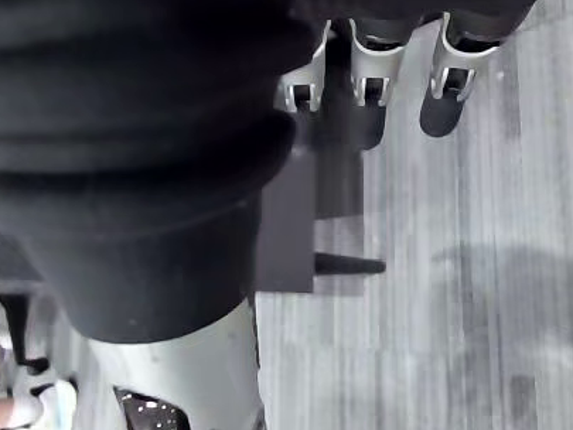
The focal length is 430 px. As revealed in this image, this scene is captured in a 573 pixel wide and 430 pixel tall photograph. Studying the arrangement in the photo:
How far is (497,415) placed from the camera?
0.578 m

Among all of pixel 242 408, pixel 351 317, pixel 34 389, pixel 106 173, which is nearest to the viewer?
pixel 106 173

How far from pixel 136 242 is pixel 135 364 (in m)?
0.020

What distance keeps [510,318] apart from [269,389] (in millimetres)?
481

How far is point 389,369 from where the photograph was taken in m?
0.694

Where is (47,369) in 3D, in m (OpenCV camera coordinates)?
(-0.818, 0.532, 1.491)

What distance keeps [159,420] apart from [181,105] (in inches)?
1.83

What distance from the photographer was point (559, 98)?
0.602 meters

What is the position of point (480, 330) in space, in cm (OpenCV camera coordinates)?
(28.4, 17.0, 61.3)

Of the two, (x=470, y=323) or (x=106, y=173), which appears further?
(x=470, y=323)

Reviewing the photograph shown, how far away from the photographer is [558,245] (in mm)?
568

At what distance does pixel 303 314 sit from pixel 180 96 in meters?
0.810

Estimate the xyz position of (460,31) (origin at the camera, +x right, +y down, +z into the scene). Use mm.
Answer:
(46, -49, 114)

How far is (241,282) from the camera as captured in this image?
0.062 m

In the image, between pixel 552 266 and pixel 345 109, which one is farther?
pixel 552 266

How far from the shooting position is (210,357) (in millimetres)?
62

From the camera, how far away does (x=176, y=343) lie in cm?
5.9

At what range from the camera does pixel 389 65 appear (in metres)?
0.135

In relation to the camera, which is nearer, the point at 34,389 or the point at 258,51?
the point at 258,51

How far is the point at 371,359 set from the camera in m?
0.717

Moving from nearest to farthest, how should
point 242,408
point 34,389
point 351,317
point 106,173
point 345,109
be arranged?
point 106,173, point 242,408, point 345,109, point 351,317, point 34,389

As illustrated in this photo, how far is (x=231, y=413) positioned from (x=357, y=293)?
2.332 ft
